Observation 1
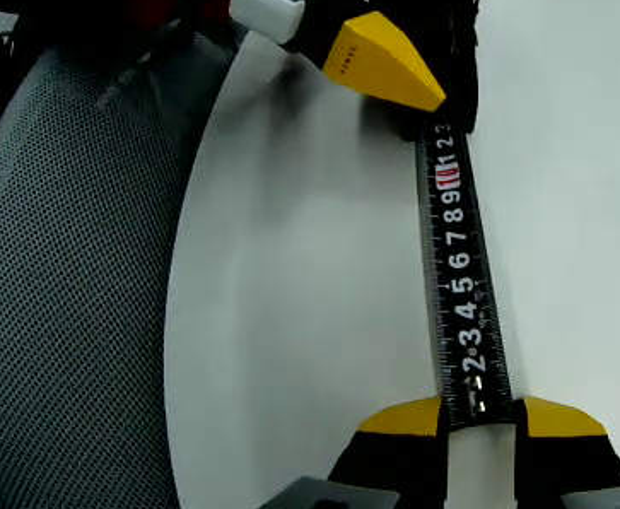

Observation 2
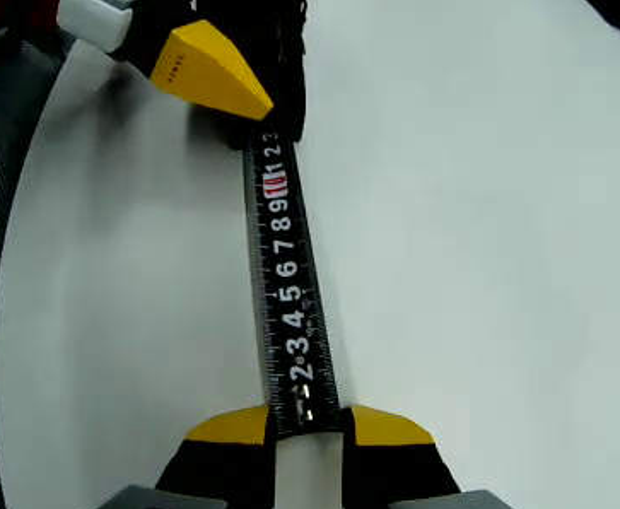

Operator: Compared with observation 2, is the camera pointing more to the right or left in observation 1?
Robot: Left.
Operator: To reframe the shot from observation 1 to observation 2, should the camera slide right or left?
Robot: Right.
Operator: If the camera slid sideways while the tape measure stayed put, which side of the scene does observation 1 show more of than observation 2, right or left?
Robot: Left.
